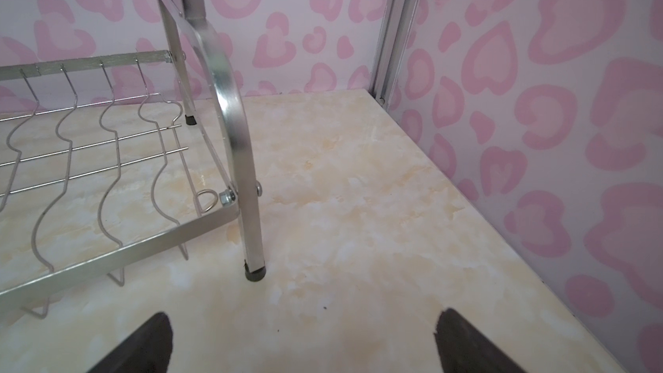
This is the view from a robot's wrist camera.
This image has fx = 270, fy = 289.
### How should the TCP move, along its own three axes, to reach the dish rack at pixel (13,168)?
Left: 29.5cm, down: 2.9cm, forward: 18.8cm

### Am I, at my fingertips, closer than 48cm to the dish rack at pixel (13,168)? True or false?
True

